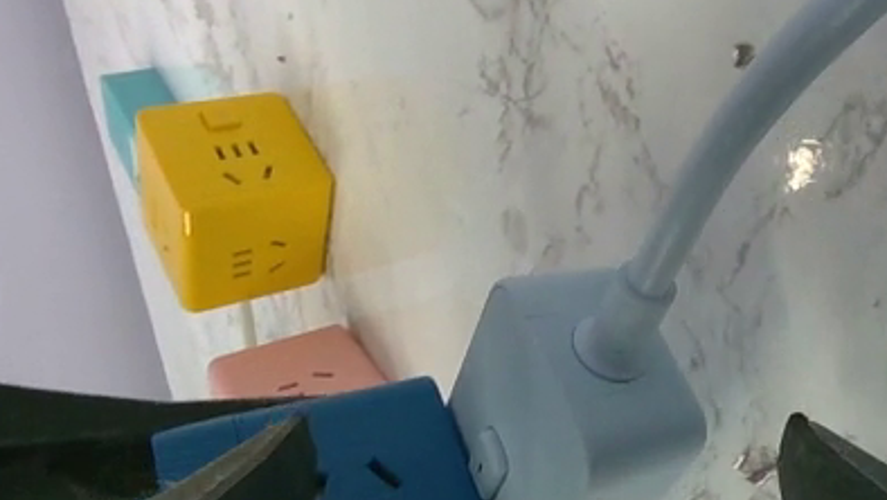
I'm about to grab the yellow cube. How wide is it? Approximately 0.076 meters.
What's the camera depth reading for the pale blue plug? Maybe 0.150 meters.
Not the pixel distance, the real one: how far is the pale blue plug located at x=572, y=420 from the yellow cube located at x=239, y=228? It's about 0.226 meters.
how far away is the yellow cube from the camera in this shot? It's about 0.333 meters away.
